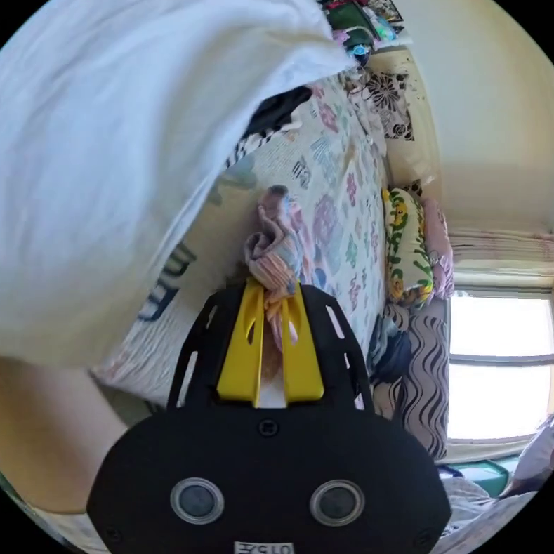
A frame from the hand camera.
For the surface at (406, 399) versus the surface at (165, 200), the deeper object is the surface at (406, 399).
The surface at (421, 264) appears at a camera distance of 112.1 cm.
The distance between the lens and the surface at (180, 340) is 17.9 cm.
Seen from the camera, of the surface at (144, 262) and the surface at (368, 185) the further one is the surface at (368, 185).
In this image, the depth of the surface at (290, 166) is roughly 32.1 cm.
